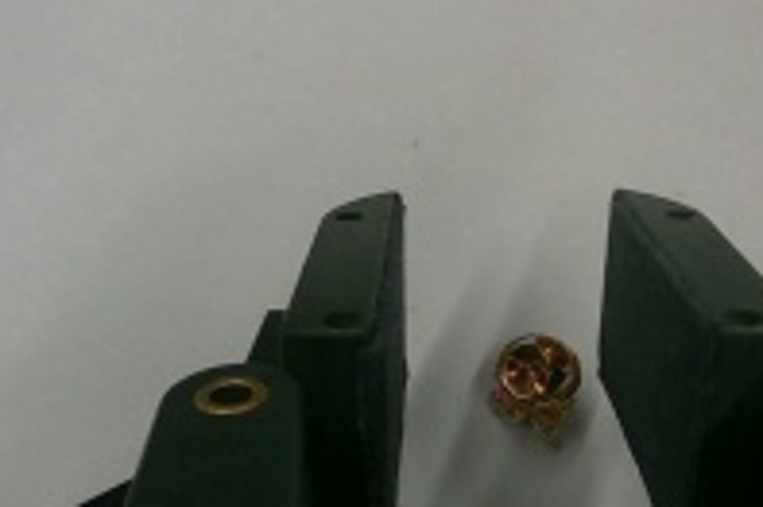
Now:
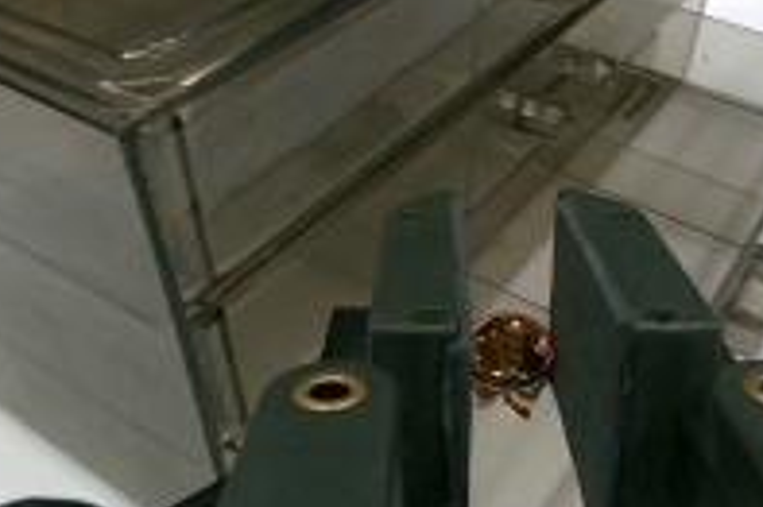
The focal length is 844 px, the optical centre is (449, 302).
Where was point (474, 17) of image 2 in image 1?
out of view
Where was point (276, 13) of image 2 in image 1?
out of view
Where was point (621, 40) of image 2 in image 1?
out of view
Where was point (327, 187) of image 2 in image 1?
out of view
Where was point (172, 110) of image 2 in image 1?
out of view
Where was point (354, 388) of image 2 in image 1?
on the gripper
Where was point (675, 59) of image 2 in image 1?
out of view
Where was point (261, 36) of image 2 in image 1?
out of view
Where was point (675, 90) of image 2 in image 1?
out of view
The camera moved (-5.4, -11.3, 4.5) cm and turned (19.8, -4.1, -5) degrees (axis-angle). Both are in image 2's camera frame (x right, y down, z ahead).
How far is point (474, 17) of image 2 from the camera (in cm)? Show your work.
In image 1: out of view, so can't triangulate
Estimated depth: about 15.7 cm
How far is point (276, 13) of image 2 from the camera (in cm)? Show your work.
In image 1: out of view, so can't triangulate
Estimated depth: about 11.5 cm
